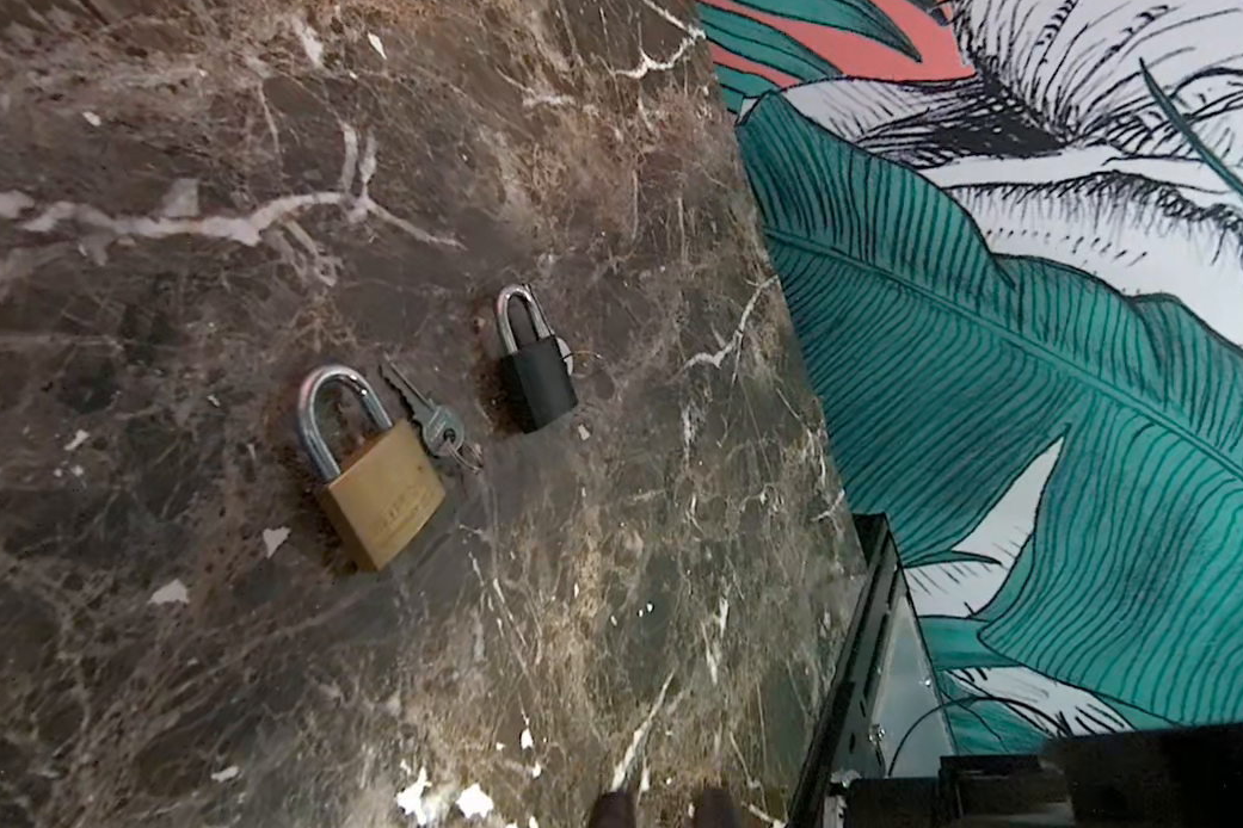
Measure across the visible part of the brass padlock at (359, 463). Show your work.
Actual span ≈ 3.0 cm
Opposite edges: (325, 481), (419, 434)
Span in pixels = √((419 − 325)² + (481 − 434)²) = 105 px
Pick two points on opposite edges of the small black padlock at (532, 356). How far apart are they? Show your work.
Actual span ≈ 5.3 cm
Opposite edges: (518, 284), (547, 424)
Span in pixels = √((547 − 518)² + (424 − 284)²) = 143 px
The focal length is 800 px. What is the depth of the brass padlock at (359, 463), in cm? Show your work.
Distance from the camera = focal length × actual span ÷ span in pixels = 800 × 3.0 ÷ 105 = 22.9 cm
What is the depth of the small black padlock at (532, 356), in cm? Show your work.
Distance from the camera = focal length × actual span ÷ span in pixels = 800 × 5.3 ÷ 143 = 29.7 cm
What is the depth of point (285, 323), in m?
0.223
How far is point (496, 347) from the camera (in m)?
0.302
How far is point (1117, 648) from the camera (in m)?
0.681
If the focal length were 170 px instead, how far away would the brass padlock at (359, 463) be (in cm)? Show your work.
Distance from the camera = focal length × actual span ÷ span in pixels = 170 × 3.0 ÷ 105 = 4.9 cm
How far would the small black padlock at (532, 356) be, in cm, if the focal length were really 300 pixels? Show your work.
Distance from the camera = focal length × actual span ÷ span in pixels = 300 × 5.3 ÷ 143 = 11.1 cm
